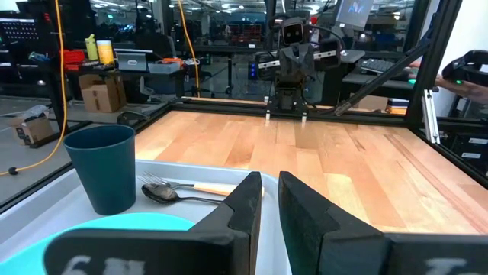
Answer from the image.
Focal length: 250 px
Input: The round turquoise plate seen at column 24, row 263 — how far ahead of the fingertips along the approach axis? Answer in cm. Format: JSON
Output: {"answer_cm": 9.4}
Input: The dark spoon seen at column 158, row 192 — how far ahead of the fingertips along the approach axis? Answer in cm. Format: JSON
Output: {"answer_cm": 23.4}
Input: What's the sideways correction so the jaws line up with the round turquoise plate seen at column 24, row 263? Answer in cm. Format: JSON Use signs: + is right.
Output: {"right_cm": -23.6}
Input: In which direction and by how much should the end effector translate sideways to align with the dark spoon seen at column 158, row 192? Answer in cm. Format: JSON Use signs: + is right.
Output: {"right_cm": -14.7}
